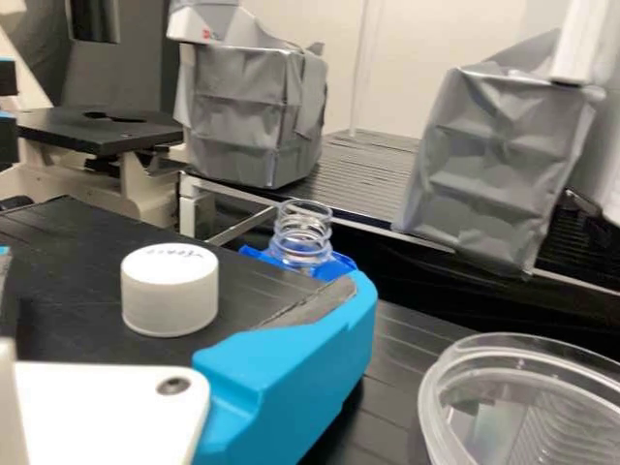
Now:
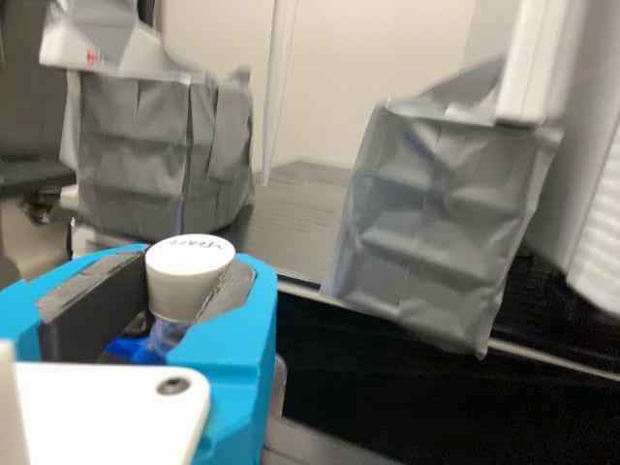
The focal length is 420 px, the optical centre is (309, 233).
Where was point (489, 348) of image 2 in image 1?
[533, 273]
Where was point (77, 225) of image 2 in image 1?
[186, 173]
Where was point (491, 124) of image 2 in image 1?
[547, 82]
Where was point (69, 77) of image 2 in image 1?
[182, 49]
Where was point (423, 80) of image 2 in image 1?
[478, 48]
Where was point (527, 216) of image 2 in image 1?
[572, 159]
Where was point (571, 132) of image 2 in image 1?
[612, 95]
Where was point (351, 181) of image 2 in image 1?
[424, 132]
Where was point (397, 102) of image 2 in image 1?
[467, 66]
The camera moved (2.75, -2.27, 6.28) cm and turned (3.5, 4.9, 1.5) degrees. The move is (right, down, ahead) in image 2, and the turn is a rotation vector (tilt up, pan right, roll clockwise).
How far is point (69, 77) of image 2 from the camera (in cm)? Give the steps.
Same point in image 1: (182, 49)
Lens distortion: small
Without the rotation = (182, 49) rotated by (-3.5, -4.9, -1.5) degrees = (141, 78)
Disparity in x = 141 - 69 = 72 px
Pixels from centre = 141 - 309 = -168 px
Depth = (focal length · move right - pixels from centre · move ahead) / disparity = (420 · 2.75 - (-168) · 6.28) / 72 = (1155 - (-1055.04)) / 72 = 2210.04 / 72 = 30.7 cm
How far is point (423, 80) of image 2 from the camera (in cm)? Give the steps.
Same point in image 1: (478, 48)
Lens distortion: small
Without the rotation = (478, 48) rotated by (-3.5, -4.9, -1.5) degrees = (430, 79)
Disparity in x = 430 - 423 = 7 px, too small to triangulate
Estimated depth ≈ 81.8 cm
